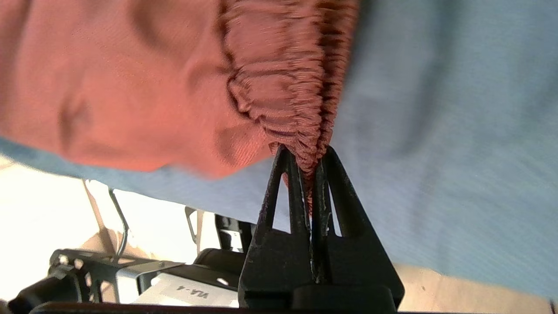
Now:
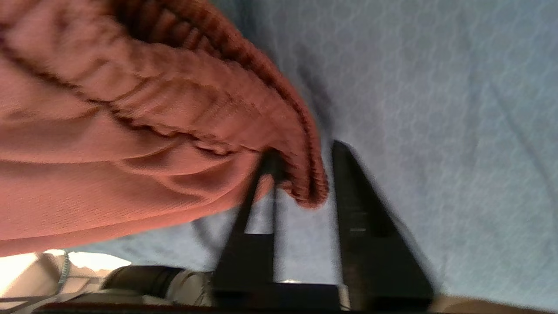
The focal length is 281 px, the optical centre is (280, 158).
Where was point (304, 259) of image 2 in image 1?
[513, 249]
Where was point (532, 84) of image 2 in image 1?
out of view
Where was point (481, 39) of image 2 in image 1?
out of view
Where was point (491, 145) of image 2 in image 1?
out of view
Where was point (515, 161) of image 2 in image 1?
out of view
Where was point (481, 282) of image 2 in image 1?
out of view
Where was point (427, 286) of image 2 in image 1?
on the gripper
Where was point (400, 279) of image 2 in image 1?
on the gripper
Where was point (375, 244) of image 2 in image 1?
on the gripper
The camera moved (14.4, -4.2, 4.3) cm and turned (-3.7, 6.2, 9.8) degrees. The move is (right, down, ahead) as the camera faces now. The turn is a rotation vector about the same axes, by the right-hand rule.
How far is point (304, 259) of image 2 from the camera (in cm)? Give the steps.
Same point in image 1: (513, 249)
Lens distortion: small
Corrected for the turn = (513, 249) rotated by (3.7, -6.2, -9.8) degrees = (472, 189)
Disparity in x = 472 − 304 = 168 px
Pixels from centre = 472 − 280 = 192 px
Depth = (focal length × move right − pixels from centre × move ahead) / disparity = (281 × 14.4 − 192 × 4.3) / 168 = (4046.4 − 825.6) / 168 = 3220.8 / 168 = 19.2 cm
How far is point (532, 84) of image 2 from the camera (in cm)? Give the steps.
Same point in image 1: out of view, so can't triangulate
Depth ≈ 10.6 cm
